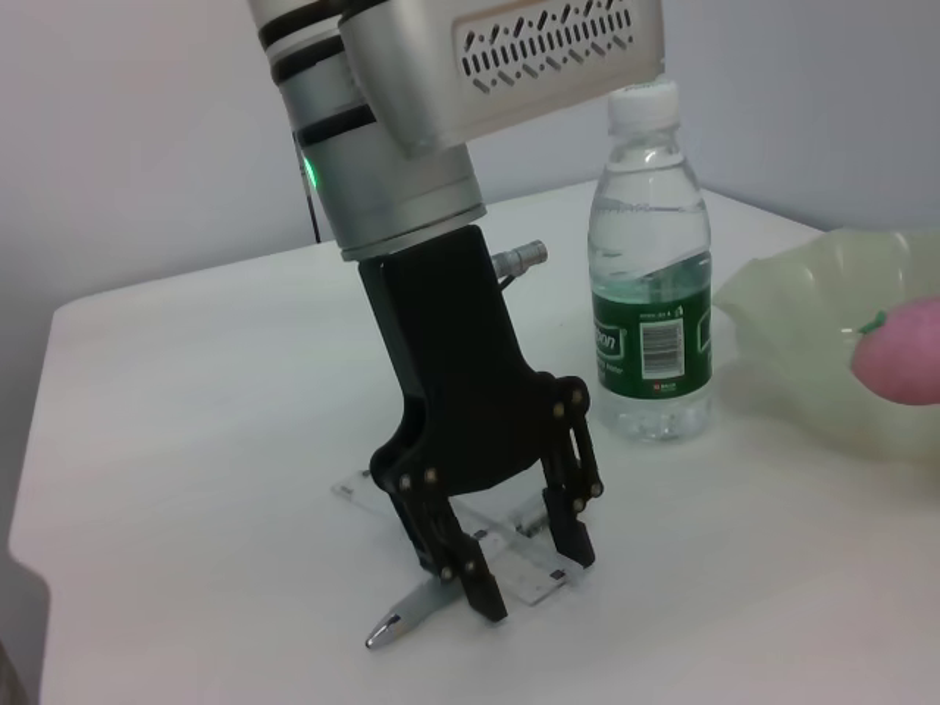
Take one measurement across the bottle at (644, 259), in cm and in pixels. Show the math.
True size ≈ 5.8 cm
Edges: (589, 259), (710, 259)
Size in the image = 710 - 589 = 121 px
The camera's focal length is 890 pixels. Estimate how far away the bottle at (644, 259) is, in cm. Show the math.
Distance = focal length · true size / size in the image = 890 · 5.8 / 121 = 42.7 cm
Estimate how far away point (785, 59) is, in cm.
70.8
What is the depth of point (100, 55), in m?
0.731
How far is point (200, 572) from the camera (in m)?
0.411
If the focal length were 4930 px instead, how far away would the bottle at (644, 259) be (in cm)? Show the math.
Distance = focal length · true size / size in the image = 4930 · 5.8 / 121 = 236.3 cm
